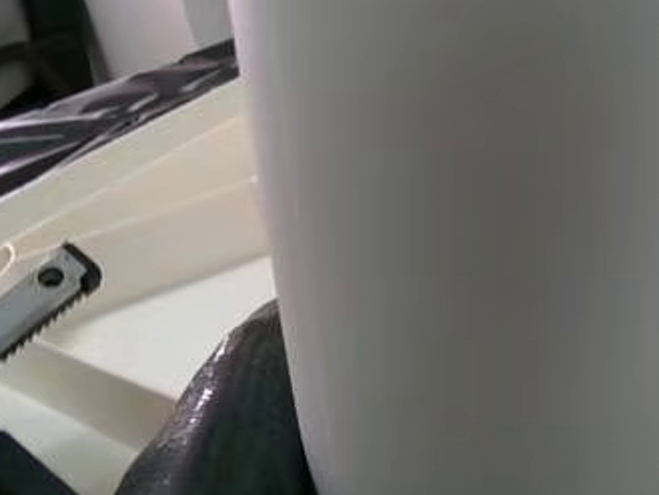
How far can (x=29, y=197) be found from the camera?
0.363m

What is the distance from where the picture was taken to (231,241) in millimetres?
330

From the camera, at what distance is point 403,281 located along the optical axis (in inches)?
2.10

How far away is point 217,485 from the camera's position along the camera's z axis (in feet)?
0.192

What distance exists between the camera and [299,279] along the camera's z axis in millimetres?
59

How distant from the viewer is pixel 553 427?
53 mm

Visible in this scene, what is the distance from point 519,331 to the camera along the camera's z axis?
0.169ft

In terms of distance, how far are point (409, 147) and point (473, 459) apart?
0.021 m

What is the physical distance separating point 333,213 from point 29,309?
0.508 ft

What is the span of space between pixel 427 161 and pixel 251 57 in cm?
1.5

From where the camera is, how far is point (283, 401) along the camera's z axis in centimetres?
6.5

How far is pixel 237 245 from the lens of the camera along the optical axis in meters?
0.331

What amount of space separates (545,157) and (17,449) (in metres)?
0.166

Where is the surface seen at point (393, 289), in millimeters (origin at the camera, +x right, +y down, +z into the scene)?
(4, 3, 54)

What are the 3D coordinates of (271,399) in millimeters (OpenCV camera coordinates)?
(-5, 12, 65)

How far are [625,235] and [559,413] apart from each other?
0.041ft

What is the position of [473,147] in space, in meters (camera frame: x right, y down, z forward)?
(0.009, -0.006, 0.051)

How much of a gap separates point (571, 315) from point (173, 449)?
31 mm
